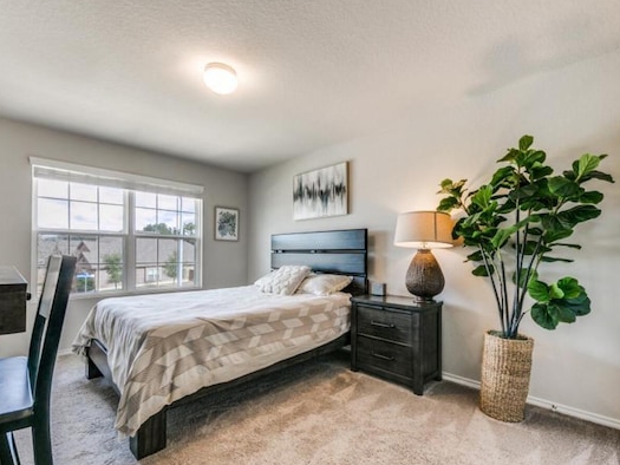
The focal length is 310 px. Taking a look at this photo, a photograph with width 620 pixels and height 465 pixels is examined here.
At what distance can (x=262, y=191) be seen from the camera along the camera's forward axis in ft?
15.9

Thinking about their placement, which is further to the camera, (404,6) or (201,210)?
(201,210)

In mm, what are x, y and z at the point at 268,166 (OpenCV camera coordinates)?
(-613, -956, 4729)

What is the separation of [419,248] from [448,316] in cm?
65

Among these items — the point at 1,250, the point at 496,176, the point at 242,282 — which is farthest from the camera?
the point at 242,282

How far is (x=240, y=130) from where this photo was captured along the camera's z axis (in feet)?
11.3

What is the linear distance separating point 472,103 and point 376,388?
2.52 m

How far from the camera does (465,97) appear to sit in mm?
2701

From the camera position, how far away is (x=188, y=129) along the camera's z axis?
3401 mm

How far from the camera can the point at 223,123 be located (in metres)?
3.26

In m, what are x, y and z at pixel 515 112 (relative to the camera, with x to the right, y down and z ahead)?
(1.60, -0.92, 2.48)

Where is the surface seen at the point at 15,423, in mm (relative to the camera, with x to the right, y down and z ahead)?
(-821, 535, 850)

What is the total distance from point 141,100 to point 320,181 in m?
2.01

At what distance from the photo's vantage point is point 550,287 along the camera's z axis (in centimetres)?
184

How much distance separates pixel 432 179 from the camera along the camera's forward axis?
292cm

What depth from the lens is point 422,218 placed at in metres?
2.51

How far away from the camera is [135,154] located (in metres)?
3.95

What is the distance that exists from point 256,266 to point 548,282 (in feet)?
12.1

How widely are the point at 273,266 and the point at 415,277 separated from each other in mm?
2275

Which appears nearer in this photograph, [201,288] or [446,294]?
[446,294]

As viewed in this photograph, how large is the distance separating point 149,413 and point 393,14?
2552 mm

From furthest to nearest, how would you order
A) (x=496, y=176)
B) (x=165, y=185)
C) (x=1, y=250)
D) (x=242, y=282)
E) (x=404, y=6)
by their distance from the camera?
1. (x=242, y=282)
2. (x=165, y=185)
3. (x=1, y=250)
4. (x=496, y=176)
5. (x=404, y=6)

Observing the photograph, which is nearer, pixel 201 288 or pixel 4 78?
pixel 4 78
